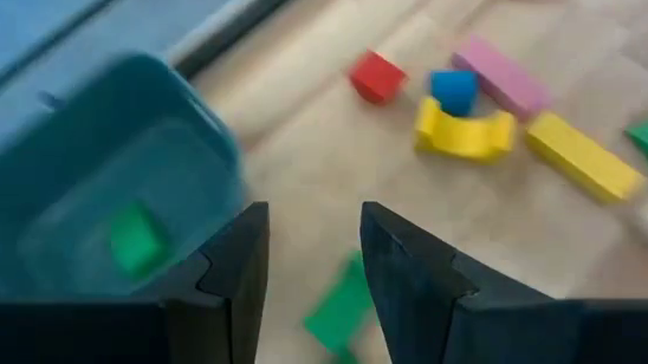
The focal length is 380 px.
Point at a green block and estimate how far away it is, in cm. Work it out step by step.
Pixel: (135, 238)
Opposite edges: (111, 257), (160, 228)
Span in the image = sqrt((160 - 111)^2 + (257 - 228)^2) = 57 px
Physical span ≈ 4.2 cm
Depth = focal length * physical span / span in the image = 380 * 4.2 / 57 = 28.0 cm
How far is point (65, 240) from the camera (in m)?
0.318
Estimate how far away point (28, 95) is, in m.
1.551
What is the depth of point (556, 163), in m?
0.273
